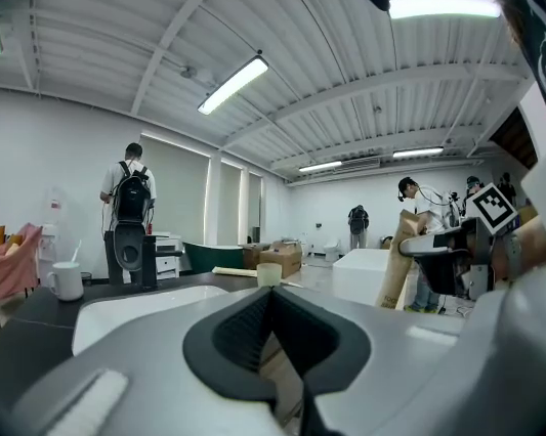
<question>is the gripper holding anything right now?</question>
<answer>No, I don't see anything held in the black gripper.</answer>
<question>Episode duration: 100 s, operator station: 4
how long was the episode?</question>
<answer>The episode was 100 s long.</answer>
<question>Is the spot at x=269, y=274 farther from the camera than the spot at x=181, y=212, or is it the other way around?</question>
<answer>The spot at x=181, y=212</answer>
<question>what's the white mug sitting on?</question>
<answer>The dark tabletop</answer>
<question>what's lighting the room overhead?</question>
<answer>Bright white ceiling tube lights</answer>
